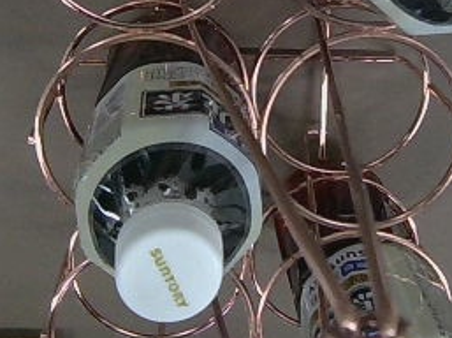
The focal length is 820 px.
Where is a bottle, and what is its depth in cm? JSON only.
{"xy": [167, 182], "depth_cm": 26.4}
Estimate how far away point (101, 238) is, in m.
0.27
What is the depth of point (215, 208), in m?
0.27
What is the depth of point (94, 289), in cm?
47.6
